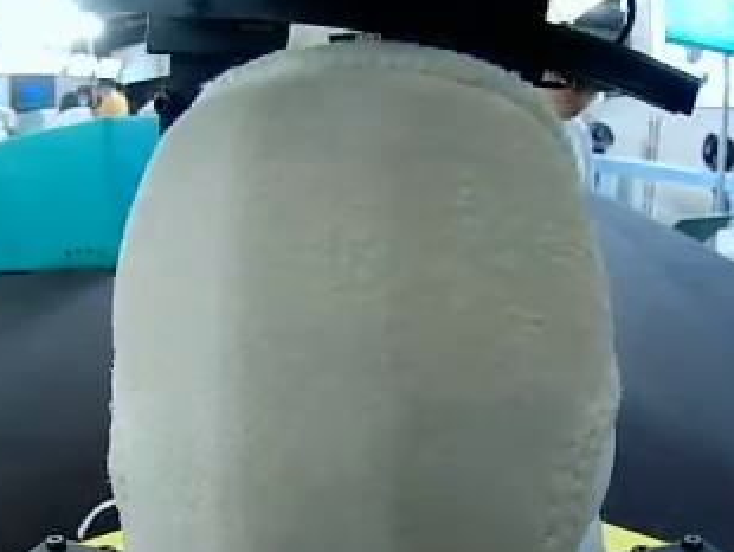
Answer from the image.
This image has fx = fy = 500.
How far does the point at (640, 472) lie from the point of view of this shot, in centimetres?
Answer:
16cm
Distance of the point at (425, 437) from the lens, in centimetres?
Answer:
5cm
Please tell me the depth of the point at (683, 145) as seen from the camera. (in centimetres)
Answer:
377cm
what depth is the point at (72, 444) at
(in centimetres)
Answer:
17cm
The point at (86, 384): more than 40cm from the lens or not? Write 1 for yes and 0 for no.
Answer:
0
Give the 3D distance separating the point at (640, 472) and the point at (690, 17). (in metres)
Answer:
1.43m
